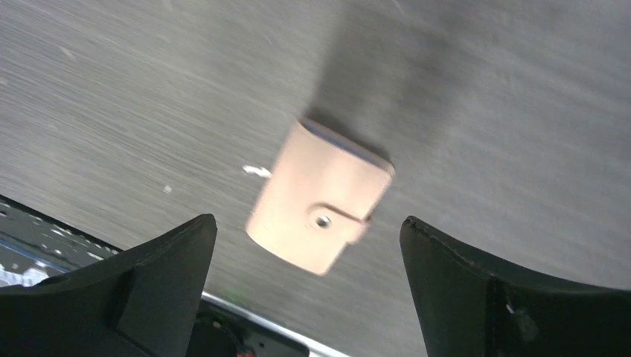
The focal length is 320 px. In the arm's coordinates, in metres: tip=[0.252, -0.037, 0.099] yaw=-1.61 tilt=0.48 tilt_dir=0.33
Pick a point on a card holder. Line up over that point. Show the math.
Card holder: at (325, 187)
Going straight down, the gripper lands at: (326, 165)
Offset right in the image ≈ 0.000 m
Offset up in the image ≈ -0.016 m
Image right, in the arm's axes = (cos(yaw), sin(yaw)) = (cos(-1.61), sin(-1.61)) = (-0.039, -0.999)
Image up, in the arm's axes = (-sin(yaw), cos(yaw)) = (0.999, -0.039)
Move = offset right × image right + offset up × image up = 0.000 × (-0.039, -0.999) + (-0.016) × (0.999, -0.039) = (-0.016, 0.001) m
New position = tip + move = (0.252, -0.037) + (-0.016, 0.001) = (0.236, -0.036) m
Length of the move = √((-0.016)² + 0.001²) = 0.016 m
Lined up already (within 0.02 m)? 0.016 < 0.02, so yes
